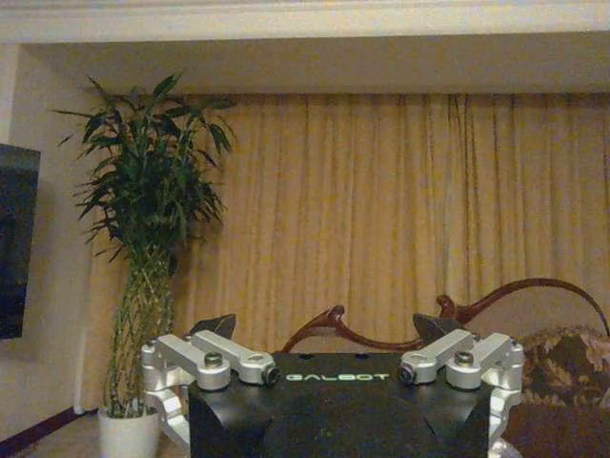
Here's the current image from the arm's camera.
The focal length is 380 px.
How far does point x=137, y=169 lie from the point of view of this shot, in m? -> 1.898
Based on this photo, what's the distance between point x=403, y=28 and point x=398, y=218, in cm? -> 116.5
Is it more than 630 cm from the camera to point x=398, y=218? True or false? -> false
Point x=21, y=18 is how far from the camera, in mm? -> 2058
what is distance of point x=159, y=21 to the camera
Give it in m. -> 1.988
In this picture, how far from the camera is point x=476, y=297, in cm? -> 241.8
